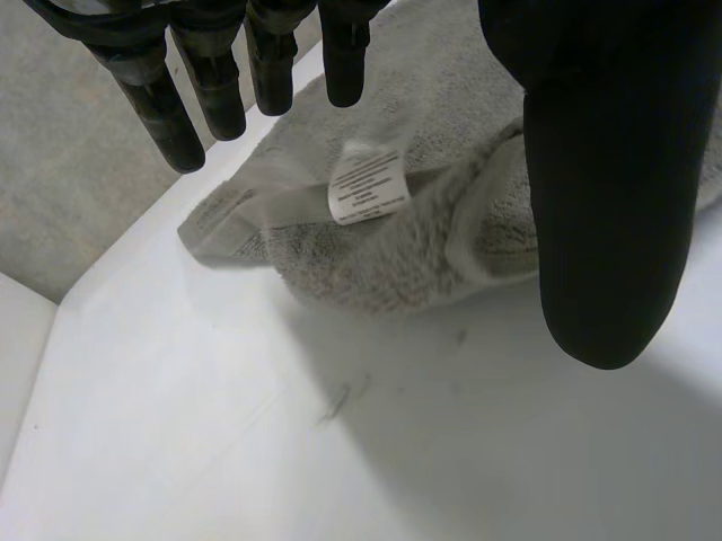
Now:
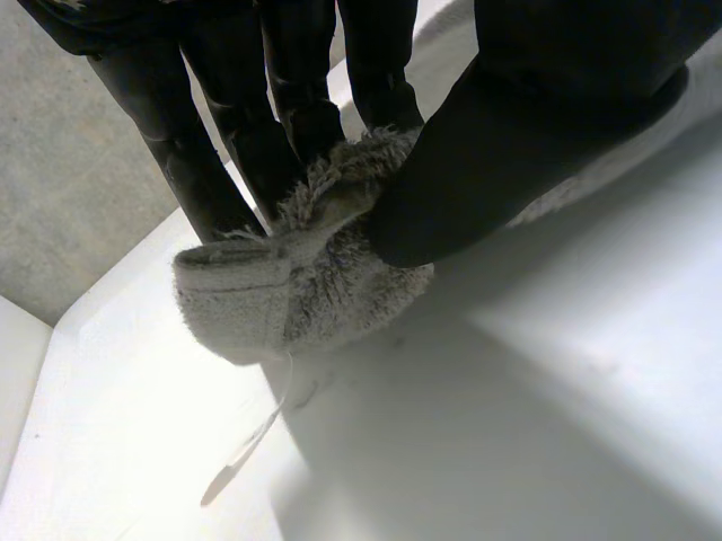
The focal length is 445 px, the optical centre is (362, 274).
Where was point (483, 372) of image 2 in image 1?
[599, 386]
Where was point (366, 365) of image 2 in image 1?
[415, 366]
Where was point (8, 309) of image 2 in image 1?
[9, 286]
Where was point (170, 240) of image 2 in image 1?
[176, 209]
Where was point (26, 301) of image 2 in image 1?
[29, 277]
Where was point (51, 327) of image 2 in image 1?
[56, 305]
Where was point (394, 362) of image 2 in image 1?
[456, 363]
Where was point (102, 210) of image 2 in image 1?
[102, 178]
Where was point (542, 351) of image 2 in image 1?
[698, 358]
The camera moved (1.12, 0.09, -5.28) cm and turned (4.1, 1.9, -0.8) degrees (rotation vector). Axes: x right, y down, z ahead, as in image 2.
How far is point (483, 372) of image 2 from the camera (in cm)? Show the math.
In image 1: (599, 386)
Lens distortion: small
With the camera's turn undone = (599, 386) rotated by (-4.1, -1.9, 0.8) degrees = (583, 422)
Shift in x = 583 - 483 = 100 px
Pixels from centre = 583 - 362 = 221 px
Depth = (focal length * move right - pixels from centre * move ahead) / shift = (445 * 1.12 - 221 * (-5.28)) / 100 = (498.4 - (-1166.88)) / 100 = 1665.28 / 100 = 16.7 cm
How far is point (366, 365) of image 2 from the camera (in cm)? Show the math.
In image 1: (415, 366)
Lens distortion: small
With the camera's turn undone = (415, 366) rotated by (-4.1, -1.9, 0.8) degrees = (399, 400)
Shift in y = 400 - 365 = 35 px
Pixels from centre = 400 - 274 = 126 px
Depth = (focal length * move down - pixels from centre * move ahead) / shift = (445 * 0.09 - 126 * (-5.28)) / 35 = (40.05 - (-665.28)) / 35 = 705.33 / 35 = 20.2 cm
